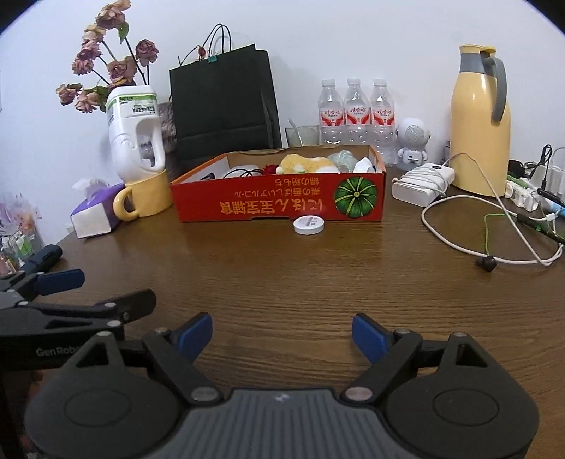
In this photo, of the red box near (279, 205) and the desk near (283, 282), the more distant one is the red box.
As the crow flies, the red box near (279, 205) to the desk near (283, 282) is 14.3 cm.
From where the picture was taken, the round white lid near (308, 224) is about 33.8 cm away.
